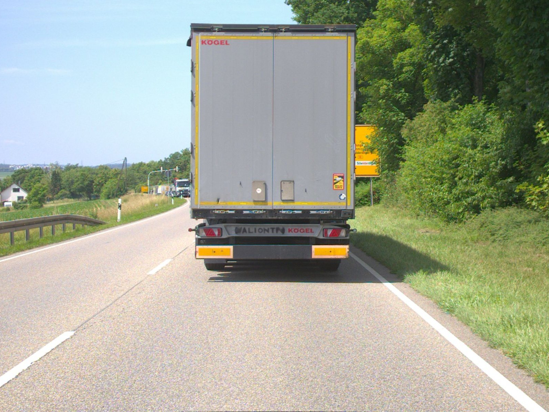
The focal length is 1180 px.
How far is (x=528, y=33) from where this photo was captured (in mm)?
29356

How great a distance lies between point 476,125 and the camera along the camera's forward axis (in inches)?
1487

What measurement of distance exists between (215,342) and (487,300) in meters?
4.17

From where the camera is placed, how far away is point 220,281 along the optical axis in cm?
1821

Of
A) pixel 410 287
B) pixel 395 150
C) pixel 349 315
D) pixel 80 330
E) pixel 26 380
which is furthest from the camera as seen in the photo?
pixel 395 150

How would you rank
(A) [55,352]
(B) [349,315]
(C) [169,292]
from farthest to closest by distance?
1. (C) [169,292]
2. (B) [349,315]
3. (A) [55,352]

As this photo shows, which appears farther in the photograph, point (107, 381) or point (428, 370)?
point (428, 370)

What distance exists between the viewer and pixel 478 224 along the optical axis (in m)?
33.8

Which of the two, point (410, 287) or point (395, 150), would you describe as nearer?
point (410, 287)

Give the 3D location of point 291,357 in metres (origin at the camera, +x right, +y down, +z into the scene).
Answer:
(0.15, 1.34, 10.52)

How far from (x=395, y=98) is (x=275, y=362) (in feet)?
163

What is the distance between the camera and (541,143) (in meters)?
33.9

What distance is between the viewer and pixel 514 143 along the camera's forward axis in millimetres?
34604

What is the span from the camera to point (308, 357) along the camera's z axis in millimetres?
10528

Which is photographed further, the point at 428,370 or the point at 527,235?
the point at 527,235

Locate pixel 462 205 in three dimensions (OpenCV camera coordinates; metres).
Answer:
(5.83, -0.01, 36.59)

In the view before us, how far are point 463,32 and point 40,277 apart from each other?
29363mm

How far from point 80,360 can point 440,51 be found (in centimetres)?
3757

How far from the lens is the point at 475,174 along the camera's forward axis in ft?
119

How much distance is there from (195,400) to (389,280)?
10.8 metres

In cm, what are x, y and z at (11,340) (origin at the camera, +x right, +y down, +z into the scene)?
(-263, 133, 1172)

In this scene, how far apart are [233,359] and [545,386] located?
275 cm

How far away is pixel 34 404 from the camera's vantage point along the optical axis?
26.9 feet
